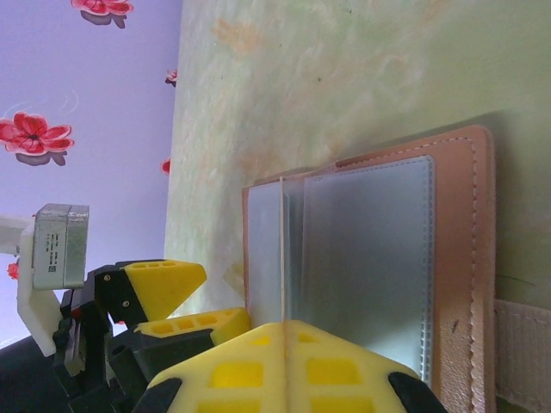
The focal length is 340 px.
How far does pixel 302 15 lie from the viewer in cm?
17.7

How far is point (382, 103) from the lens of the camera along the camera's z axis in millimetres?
118

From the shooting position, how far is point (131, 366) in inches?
6.04

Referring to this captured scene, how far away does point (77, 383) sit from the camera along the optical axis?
0.164 metres

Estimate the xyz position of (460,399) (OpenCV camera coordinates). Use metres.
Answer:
(0.044, 0.046, 0.079)

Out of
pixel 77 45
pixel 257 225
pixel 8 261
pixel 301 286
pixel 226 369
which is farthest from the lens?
pixel 77 45

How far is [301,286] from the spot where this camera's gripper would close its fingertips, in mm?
55

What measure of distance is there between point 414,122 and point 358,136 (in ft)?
0.089

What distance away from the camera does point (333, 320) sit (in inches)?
4.94

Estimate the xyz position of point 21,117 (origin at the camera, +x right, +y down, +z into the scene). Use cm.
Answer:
(-43.0, -15.0, 55.5)

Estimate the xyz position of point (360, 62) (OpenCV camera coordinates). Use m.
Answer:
(0.032, -0.057, 0.131)

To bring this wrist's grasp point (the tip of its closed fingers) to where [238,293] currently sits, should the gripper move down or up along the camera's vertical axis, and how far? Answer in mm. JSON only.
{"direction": "down", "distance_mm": 25}

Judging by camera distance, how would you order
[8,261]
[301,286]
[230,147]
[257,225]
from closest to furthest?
[301,286]
[257,225]
[230,147]
[8,261]

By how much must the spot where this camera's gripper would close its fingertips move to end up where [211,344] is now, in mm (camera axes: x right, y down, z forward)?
(-35, 32, 74)

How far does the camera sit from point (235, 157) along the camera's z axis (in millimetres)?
264

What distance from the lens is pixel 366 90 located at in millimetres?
127

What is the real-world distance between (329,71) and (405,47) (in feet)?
0.148

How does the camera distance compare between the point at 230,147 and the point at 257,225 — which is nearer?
the point at 257,225

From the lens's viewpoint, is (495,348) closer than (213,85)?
Yes

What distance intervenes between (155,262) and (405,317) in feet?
0.761

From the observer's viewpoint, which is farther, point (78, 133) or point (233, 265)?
point (78, 133)

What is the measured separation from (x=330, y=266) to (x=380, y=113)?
5.9cm

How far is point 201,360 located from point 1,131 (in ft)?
2.181

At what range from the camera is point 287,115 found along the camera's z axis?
0.610 feet

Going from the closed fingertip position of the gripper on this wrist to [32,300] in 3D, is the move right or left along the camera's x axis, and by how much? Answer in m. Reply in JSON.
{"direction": "left", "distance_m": 0.127}

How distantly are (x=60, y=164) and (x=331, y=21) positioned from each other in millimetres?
592

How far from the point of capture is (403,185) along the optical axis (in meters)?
0.098
